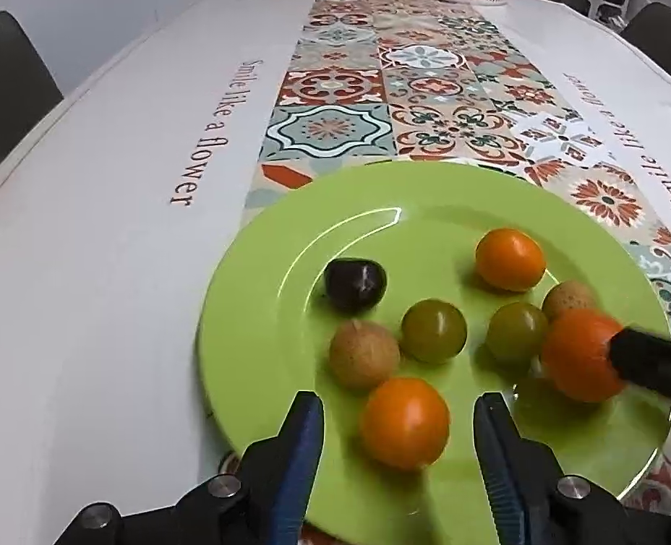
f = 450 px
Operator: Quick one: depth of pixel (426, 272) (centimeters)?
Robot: approx. 21.9 cm
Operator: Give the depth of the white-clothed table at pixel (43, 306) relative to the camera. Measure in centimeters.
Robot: approx. 22.3 cm
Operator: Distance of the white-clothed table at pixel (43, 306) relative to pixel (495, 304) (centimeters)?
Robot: approx. 25.3 cm
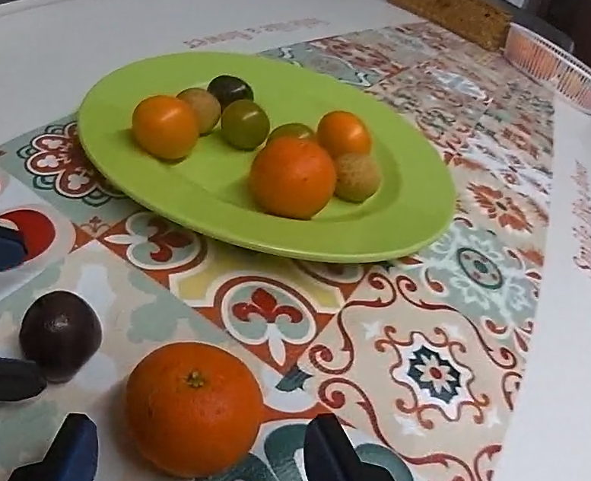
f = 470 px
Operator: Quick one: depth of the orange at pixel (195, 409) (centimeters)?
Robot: approx. 11.2 cm
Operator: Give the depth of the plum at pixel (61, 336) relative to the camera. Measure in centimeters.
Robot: approx. 12.8 cm
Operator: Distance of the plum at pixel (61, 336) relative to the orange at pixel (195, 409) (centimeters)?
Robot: approx. 5.0 cm
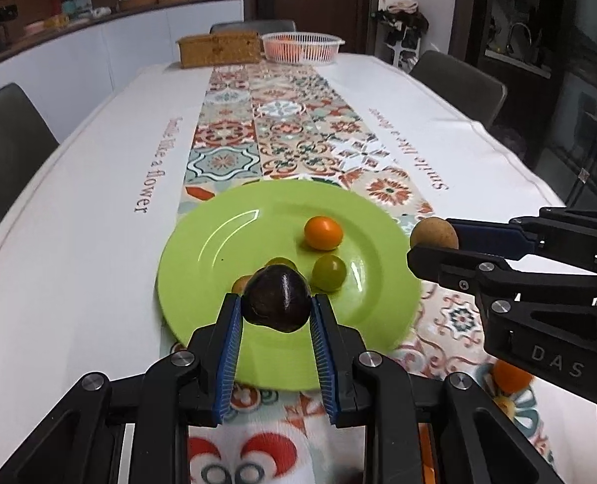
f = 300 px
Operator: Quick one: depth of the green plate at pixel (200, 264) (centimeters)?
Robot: approx. 24.8 cm
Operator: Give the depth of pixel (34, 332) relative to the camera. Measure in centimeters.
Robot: approx. 19.0 cm
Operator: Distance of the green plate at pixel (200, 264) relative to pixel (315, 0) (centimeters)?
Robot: approx. 233.5 cm
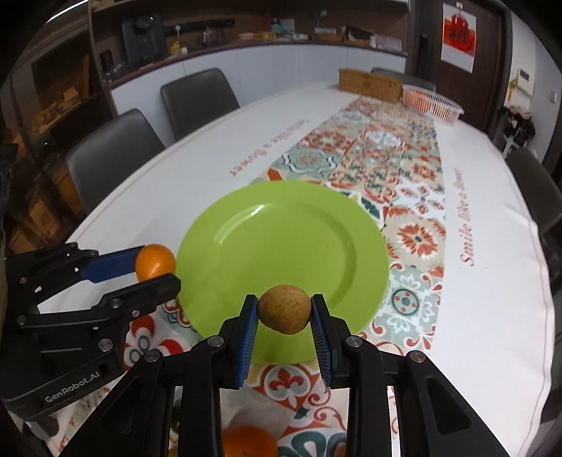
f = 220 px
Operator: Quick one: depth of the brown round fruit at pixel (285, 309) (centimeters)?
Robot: approx. 10.5 cm
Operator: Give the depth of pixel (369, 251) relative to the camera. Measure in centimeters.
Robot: approx. 20.8 cm
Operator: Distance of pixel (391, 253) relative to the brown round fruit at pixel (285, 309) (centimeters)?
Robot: approx. 17.1 cm
